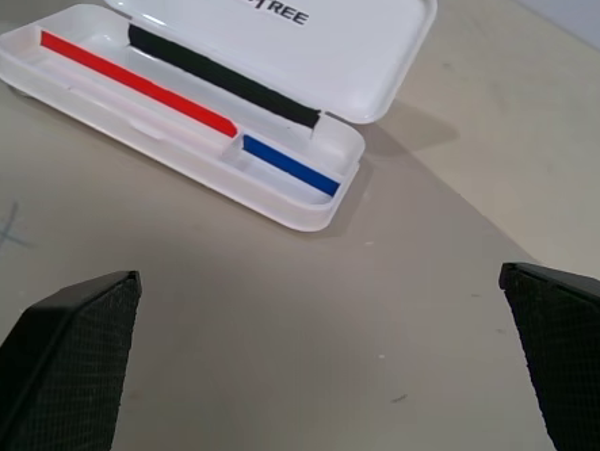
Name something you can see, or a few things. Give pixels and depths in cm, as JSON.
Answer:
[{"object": "faint pencilled cross", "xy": [3, 232], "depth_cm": 23.3}]

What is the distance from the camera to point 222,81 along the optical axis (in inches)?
13.91

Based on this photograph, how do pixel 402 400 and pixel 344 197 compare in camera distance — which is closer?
pixel 402 400

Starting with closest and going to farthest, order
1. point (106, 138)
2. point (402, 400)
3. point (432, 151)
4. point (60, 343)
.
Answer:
1. point (60, 343)
2. point (402, 400)
3. point (106, 138)
4. point (432, 151)

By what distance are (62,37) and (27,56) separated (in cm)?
3.0

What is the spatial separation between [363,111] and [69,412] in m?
0.31

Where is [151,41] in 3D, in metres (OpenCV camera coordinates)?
(-0.098, -0.121, 0.350)

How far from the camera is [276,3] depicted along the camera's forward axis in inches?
13.38

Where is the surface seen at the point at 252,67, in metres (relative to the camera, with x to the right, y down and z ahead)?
(-0.031, -0.103, 0.350)

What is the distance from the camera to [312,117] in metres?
0.35

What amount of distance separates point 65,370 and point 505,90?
1.730 feet

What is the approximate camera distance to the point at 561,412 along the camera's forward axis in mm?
83

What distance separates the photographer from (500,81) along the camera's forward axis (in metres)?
0.53

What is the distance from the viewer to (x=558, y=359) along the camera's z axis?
85 millimetres

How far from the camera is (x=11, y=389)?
0.195 feet

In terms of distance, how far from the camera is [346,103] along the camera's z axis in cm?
35.0

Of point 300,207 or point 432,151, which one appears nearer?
point 300,207

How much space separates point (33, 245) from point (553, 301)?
216 mm
